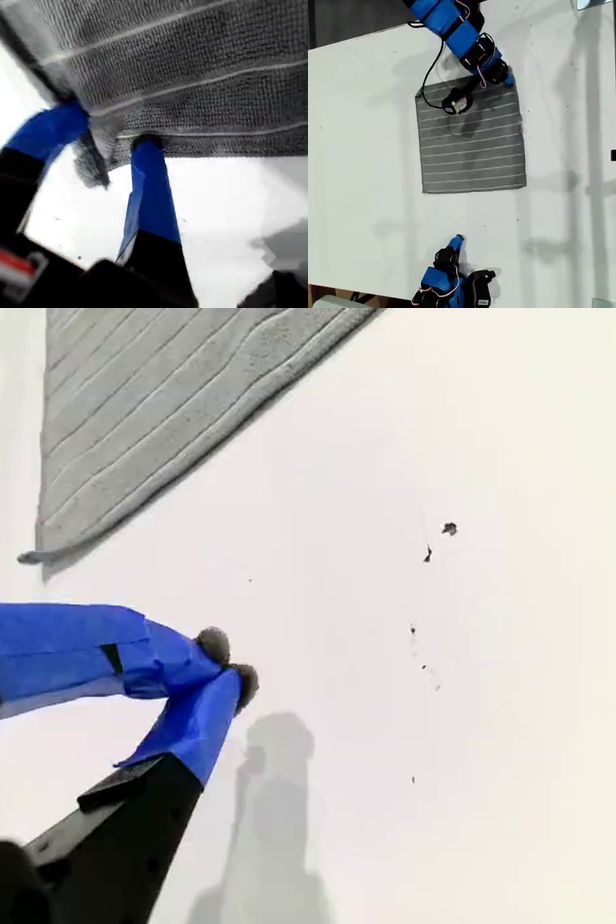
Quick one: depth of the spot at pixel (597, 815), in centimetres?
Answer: about 11.3 centimeters
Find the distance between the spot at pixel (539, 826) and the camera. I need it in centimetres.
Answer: about 11.7 centimeters
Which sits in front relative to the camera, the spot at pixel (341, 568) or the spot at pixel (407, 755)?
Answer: the spot at pixel (407, 755)
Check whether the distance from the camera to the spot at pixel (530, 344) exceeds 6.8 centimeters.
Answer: yes
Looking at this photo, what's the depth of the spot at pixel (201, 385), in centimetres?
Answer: about 22.6 centimeters
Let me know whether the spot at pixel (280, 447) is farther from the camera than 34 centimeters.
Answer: no
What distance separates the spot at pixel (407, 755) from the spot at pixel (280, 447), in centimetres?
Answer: about 10.6 centimeters
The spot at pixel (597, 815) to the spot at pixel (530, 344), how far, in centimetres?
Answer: about 11.3 centimeters
